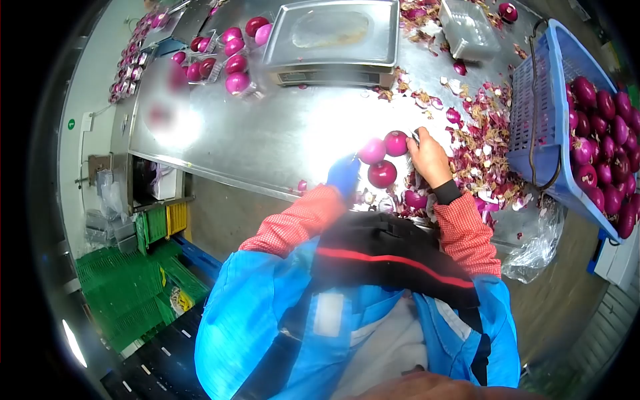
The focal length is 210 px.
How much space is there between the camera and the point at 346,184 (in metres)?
0.453

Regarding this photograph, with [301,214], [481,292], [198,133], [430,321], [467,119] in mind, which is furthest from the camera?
[198,133]

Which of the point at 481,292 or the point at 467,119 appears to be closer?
the point at 481,292

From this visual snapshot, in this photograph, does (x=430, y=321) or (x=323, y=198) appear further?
(x=323, y=198)

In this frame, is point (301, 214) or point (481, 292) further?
point (301, 214)

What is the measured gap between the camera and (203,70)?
0.494 metres

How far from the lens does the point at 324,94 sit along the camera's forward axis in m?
0.512

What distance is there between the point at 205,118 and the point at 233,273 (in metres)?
0.660

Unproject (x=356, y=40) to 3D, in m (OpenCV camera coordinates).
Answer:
(0.031, -0.365, 0.368)

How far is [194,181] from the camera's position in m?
1.581

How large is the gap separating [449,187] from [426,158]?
0.244 ft

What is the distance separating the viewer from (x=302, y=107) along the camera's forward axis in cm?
53.0

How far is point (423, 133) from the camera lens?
389 mm

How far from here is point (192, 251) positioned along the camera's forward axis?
1.532 meters

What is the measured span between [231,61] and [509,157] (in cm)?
85.0

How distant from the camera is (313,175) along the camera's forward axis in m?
0.557

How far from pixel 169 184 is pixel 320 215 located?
5.600ft

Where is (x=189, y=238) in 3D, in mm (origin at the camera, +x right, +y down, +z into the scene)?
(-1574, 404, 1646)

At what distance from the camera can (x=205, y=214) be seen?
1.568 meters

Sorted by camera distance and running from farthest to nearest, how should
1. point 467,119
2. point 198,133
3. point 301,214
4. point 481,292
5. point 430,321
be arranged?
1. point 198,133
2. point 467,119
3. point 301,214
4. point 481,292
5. point 430,321

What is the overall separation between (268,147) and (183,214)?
1.721 metres

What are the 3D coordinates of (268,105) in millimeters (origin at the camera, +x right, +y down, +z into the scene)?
(-225, -283, 550)

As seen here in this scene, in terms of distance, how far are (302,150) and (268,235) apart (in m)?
0.281
